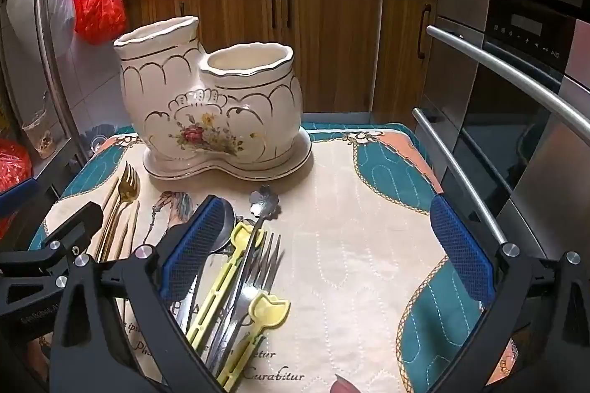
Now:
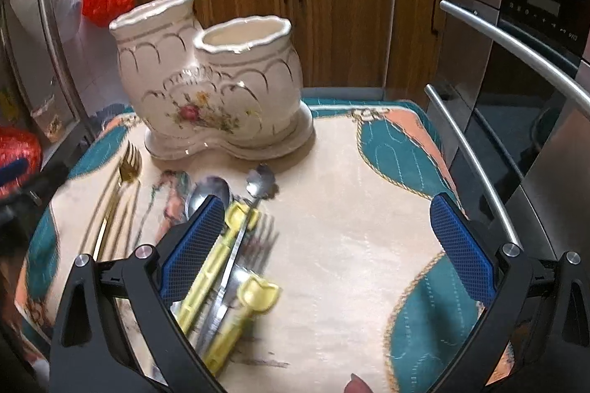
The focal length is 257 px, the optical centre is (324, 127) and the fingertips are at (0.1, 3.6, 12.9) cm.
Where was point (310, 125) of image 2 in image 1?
[308, 148]
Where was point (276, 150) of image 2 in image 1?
[278, 172]
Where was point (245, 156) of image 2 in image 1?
[247, 177]
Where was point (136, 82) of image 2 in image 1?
[140, 102]
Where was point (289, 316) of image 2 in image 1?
[299, 329]
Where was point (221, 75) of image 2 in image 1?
[227, 98]
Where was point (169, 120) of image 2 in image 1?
[172, 141]
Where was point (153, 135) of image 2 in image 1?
[153, 156]
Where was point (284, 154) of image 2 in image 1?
[285, 175]
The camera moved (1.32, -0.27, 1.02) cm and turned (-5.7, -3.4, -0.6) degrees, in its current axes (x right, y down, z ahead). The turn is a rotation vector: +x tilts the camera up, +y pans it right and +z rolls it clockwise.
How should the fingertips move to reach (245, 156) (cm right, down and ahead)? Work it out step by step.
Match in image 1: (247, 177)
Lens distortion: small
With the camera's turn undone = (247, 177) rotated by (5.7, 3.4, 0.6) degrees = (264, 150)
Shift in x = 264 - 245 = 19 px
Pixels from centre = 264 - 324 = -60 px
Depth = (focal length · move right - pixels from centre · move ahead) / shift = (257 · 1.32 - (-60) · 1.02) / 19 = (339.24 - (-61.2)) / 19 = 400.44 / 19 = 21.1 cm
Right of the camera ≈ -6.8 cm
Down from the camera ≈ 2.4 cm
From the fingertips = (right, down, depth) - fingertips = (-6.8, 2.4, 21.1) - (0.1, 3.6, 12.9) = (-6.9, -1.2, 8.2) cm
Would the fingertips close on that exact spot? no
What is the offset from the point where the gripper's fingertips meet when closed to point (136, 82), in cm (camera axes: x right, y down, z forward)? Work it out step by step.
Match in image 1: (140, 102)
Lens distortion: too large to triangulate
Depth by eye ≈ 16.4 cm
Right of the camera ≈ -15.2 cm
Down from the camera ≈ -3.6 cm
From the fingertips = (right, down, depth) - fingertips = (-15.2, -3.6, 16.4) - (0.1, 3.6, 12.9) = (-15.3, -7.2, 3.5) cm
Would the fingertips close on that exact spot? no
